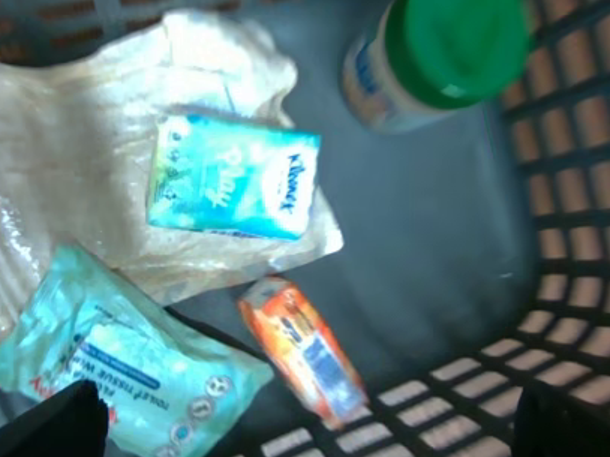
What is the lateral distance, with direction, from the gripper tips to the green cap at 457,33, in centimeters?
7.7 centimeters right.
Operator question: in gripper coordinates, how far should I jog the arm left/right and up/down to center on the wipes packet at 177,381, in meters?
0.056 meters left, 0.099 meters down.
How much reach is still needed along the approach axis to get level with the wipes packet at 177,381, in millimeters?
116 millimeters.
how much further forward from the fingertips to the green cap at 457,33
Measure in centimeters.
17.0 centimeters.
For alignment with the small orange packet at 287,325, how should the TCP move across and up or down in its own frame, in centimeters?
0.1 centimeters left, 7.0 centimeters down.
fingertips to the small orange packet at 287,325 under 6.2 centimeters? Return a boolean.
False
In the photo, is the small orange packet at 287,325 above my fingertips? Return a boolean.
True.
